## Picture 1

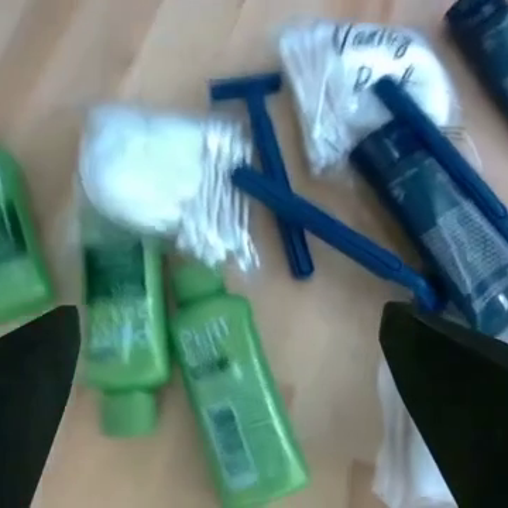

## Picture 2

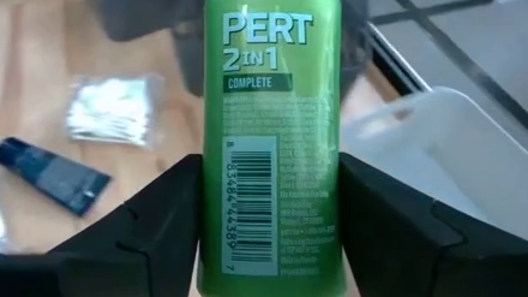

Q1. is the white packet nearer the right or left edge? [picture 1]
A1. left

